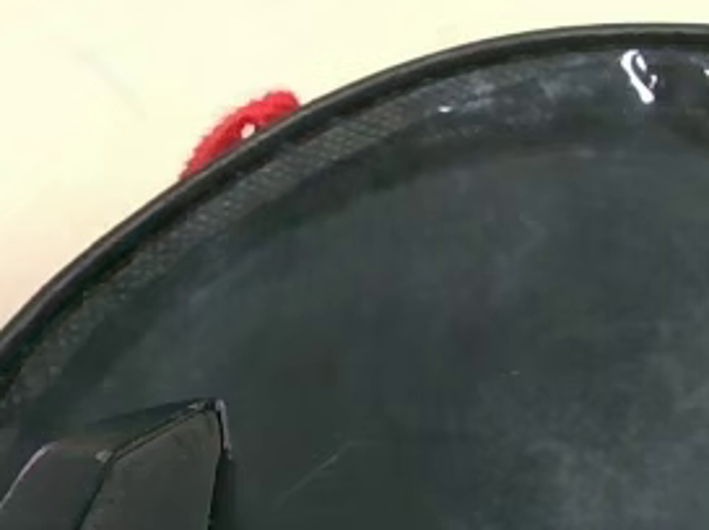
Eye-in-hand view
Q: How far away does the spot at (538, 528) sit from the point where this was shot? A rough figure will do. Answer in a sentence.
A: The spot at (538, 528) sits about 10 centimeters away.
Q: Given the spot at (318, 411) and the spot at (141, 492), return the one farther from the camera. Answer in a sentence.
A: The spot at (318, 411) lies farther out.
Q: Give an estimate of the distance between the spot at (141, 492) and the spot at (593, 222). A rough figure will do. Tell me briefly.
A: 7 centimeters or so.
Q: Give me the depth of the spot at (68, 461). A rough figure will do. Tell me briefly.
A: Approximately 8 centimeters.
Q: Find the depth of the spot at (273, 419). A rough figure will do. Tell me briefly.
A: About 11 centimeters.
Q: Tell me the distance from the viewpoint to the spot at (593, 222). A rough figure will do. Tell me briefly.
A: About 13 centimeters.
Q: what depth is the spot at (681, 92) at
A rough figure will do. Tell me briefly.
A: Around 14 centimeters.
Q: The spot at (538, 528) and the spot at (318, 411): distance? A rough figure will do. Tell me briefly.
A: Roughly 3 centimeters in a straight line.
